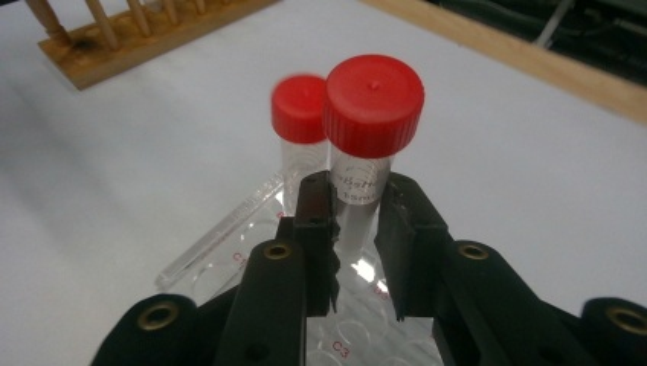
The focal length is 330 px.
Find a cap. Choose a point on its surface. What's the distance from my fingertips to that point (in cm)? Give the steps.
Where the fingertips would meet: pixel (349, 202), depth ≈ 11.2 cm
Cap: pixel (374, 102), depth ≈ 5.6 cm
Ahead = object depth - fingertip depth = 5.6 - 11.2 = -5.6 cm
Right of the fingertips ≈ 0.0 cm
Down from the fingertips ≈ -2.0 cm
Distance = sqrt(ahead^2 + right^2 + down^2) = sqrt((-5.6)^2 + 0.0^2 + (-2.0)^2) = 5.9 cm
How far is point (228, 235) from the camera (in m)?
0.129
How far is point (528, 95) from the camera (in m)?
0.298
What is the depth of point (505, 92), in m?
0.300
